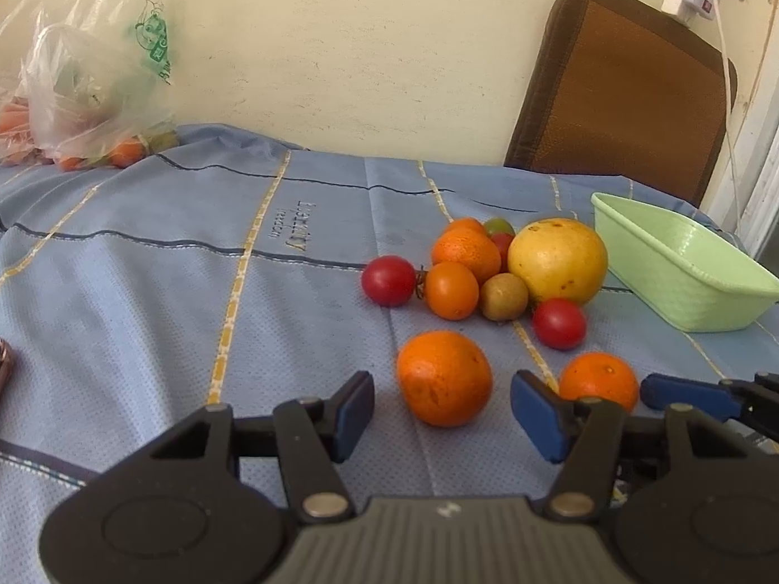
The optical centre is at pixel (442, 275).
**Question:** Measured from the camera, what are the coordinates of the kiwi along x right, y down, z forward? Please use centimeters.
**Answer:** (3.1, 0.7, 22.7)

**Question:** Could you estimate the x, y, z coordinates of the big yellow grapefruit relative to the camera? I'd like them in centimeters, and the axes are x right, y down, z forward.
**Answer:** (6.1, -1.3, 23.0)

